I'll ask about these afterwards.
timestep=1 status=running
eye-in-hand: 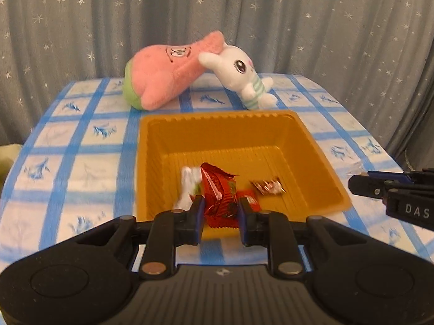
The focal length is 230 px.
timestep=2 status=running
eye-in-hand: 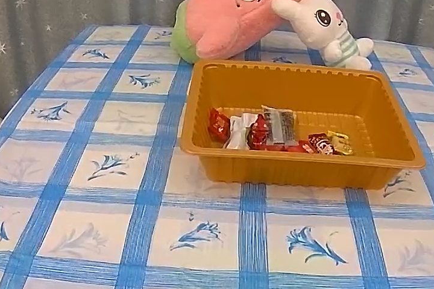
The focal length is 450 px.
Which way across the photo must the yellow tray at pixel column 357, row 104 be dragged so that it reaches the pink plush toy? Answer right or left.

left

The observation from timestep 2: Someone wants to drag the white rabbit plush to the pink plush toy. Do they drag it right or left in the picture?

left

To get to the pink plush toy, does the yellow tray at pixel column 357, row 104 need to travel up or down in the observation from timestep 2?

up

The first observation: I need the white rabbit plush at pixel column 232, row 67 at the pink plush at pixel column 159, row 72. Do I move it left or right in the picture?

left

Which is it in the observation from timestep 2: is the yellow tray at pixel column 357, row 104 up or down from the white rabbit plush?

down

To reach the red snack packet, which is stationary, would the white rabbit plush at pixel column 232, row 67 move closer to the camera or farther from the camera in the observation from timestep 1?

closer

